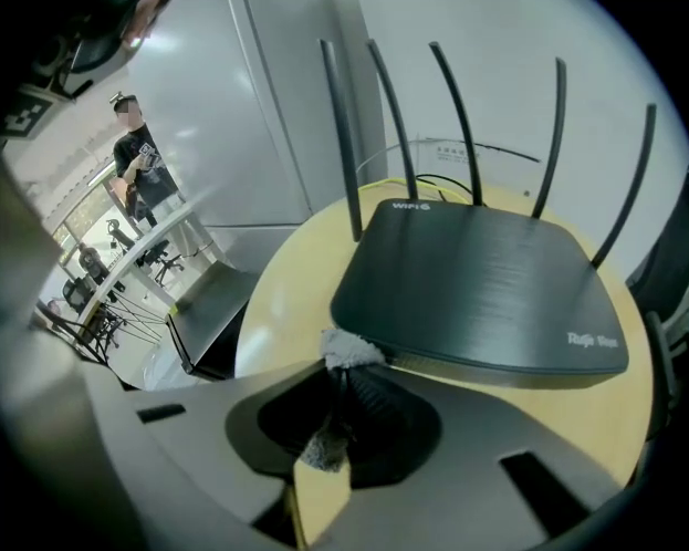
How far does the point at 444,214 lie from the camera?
0.152 meters

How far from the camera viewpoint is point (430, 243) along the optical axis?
0.431 feet

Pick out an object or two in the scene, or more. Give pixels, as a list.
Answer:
- grey cloth scrap [346,351]
- black plastic router [490,276]

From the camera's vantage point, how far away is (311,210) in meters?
0.363

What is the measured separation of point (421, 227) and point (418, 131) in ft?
1.281

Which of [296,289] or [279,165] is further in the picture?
[279,165]

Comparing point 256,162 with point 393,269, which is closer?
point 393,269

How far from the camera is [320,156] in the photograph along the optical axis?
0.345 meters

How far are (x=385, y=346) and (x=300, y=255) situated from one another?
0.606 feet

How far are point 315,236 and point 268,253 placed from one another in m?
0.296

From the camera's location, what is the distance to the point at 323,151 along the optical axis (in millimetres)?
351

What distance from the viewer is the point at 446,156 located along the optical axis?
33.3cm

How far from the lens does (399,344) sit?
8.8cm

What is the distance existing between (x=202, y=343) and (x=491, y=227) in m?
0.822

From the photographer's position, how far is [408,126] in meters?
0.333

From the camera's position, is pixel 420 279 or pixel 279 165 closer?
pixel 420 279

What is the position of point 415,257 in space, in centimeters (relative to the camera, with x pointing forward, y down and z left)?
(12.6, -1.4, -5.6)

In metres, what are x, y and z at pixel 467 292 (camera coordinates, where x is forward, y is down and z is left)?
(0.097, 0.012, -0.082)
